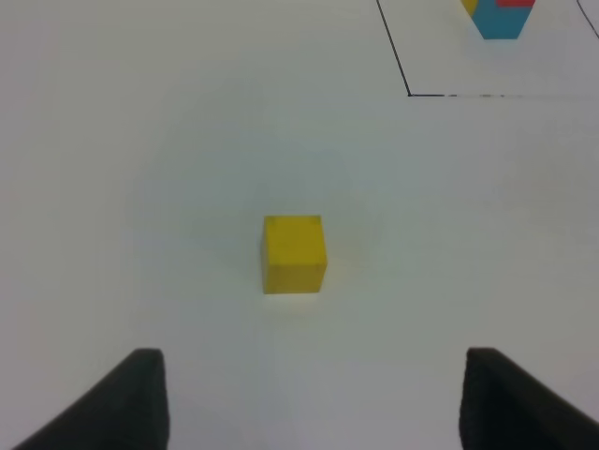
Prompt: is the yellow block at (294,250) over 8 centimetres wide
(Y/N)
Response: N

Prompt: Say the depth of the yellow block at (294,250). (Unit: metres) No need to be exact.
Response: 0.37

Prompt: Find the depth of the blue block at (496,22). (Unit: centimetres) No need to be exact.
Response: 60

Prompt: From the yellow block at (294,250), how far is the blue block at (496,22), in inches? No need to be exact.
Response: 15

